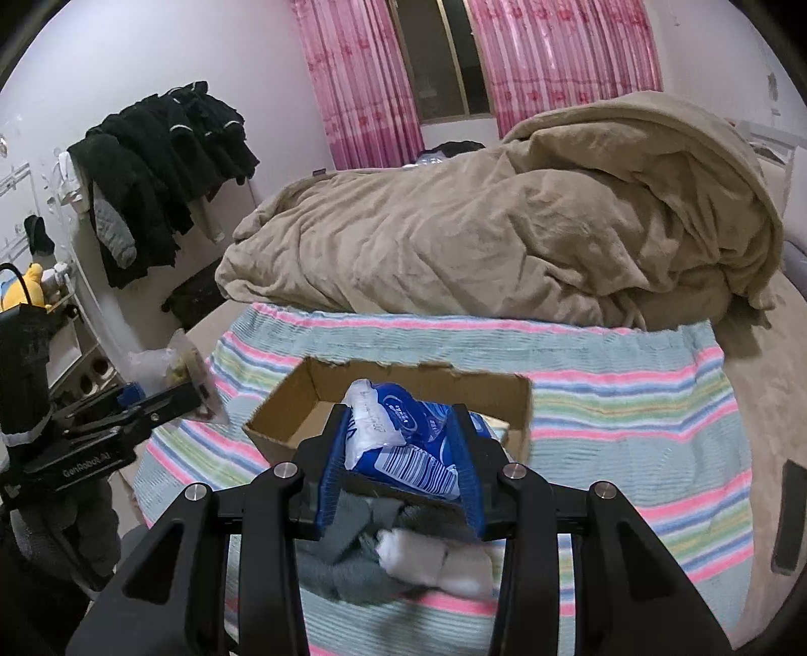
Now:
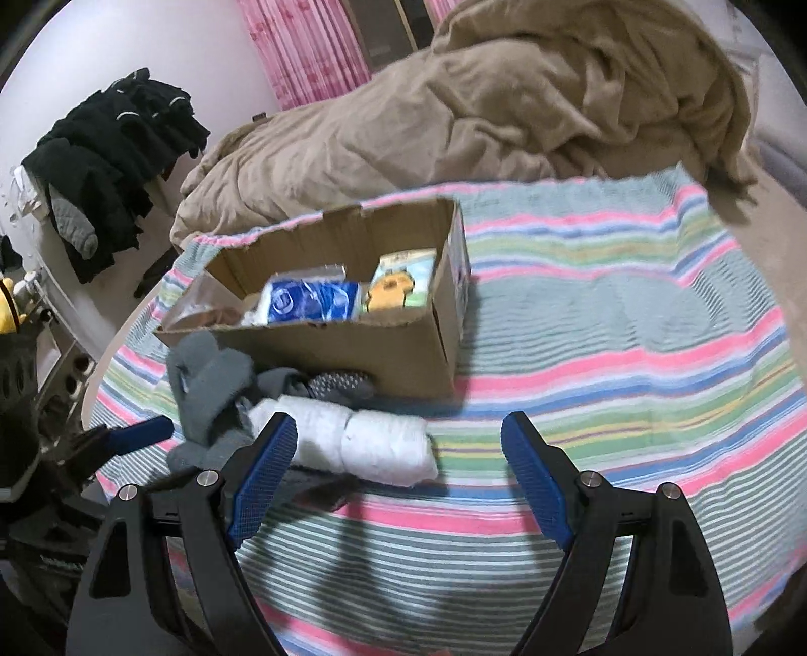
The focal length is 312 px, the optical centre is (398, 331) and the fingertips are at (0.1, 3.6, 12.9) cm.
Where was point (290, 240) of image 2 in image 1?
[379, 370]
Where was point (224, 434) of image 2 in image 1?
[349, 560]
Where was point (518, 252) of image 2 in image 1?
[564, 410]
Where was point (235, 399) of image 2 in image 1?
[358, 535]
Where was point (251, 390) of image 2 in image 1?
[370, 526]
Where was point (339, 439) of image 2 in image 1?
[437, 569]
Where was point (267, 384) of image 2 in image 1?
[380, 517]
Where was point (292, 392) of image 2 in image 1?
[400, 524]
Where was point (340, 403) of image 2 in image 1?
[436, 536]
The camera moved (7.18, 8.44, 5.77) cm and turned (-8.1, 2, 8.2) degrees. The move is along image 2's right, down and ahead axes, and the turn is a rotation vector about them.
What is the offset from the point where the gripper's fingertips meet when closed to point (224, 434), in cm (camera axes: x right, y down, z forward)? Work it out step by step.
Same point in image 1: (349, 560)
Lens distortion: too large to triangulate
Estimated depth ≈ 13.5 cm
Right of the camera ≈ -8.9 cm
Down from the camera ≈ 5.3 cm
Offset = (right, down, depth) − fingertips = (-8.9, 5.3, 13.5) − (0.1, 3.6, 12.9) = (-9.0, 1.7, 0.6) cm
Would the fingertips close on that exact spot? no
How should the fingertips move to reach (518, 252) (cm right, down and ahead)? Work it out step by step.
Same point in image 1: (564, 410)
Lens distortion: too large to triangulate
Estimated depth ≈ 24.8 cm
Right of the camera ≈ 10.3 cm
Down from the camera ≈ -6.8 cm
Offset = (right, down, depth) − fingertips = (10.3, -6.8, 24.8) − (0.1, 3.6, 12.9) = (10.2, -10.4, 11.9) cm
Would the fingertips close on that exact spot? no
